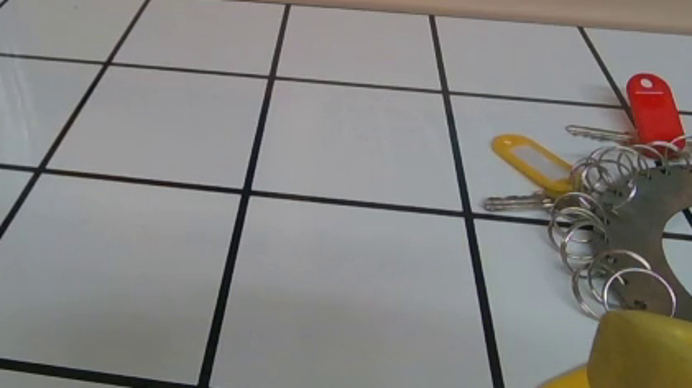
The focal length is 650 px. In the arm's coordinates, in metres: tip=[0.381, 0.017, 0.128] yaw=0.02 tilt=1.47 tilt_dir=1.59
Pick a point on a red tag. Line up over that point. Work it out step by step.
Red tag: at (656, 120)
Where the gripper would land: below the image
Error right in the image ~ 0.202 m
Error up in the image ~ 0.214 m
Image right, in the arm's axes = (cos(yaw), sin(yaw)) = (cos(0.02), sin(0.02)) = (1.000, 0.020)
Image up, in the arm's axes = (-sin(yaw), cos(yaw)) = (-0.020, 1.000)
Move = error right * image right + error up * image up = 0.202 * (1.000, 0.020) + 0.214 * (-0.020, 1.000) = (0.198, 0.218) m
New position = tip + move = (0.381, 0.017) + (0.198, 0.218) = (0.579, 0.235) m
Length of the move = sqrt(0.198**2 + 0.218**2) = 0.294 m
Lined up before moving (within 0.02 m)? 0.294 >= 0.02, so no
